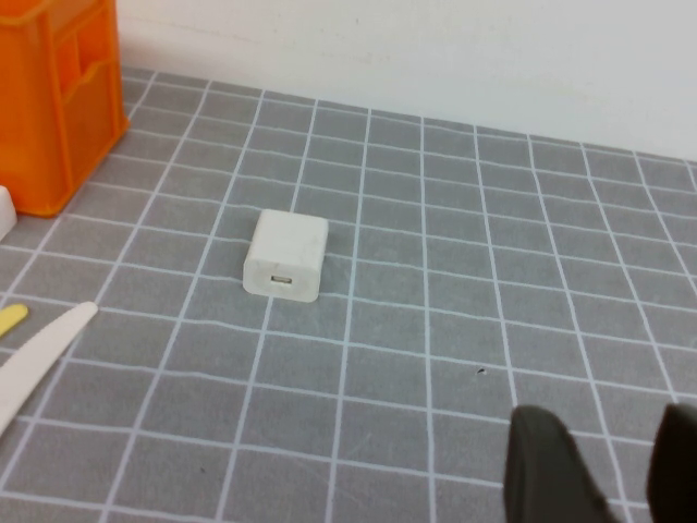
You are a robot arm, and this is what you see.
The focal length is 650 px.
Input: Width of the white block at <286, 256> greater than 3 centimeters?
Options: No | Yes
Output: Yes
Input: What's the depth to the white block at <286, 256>?
Options: 27.7 centimeters | 38.9 centimeters
Output: 38.9 centimeters
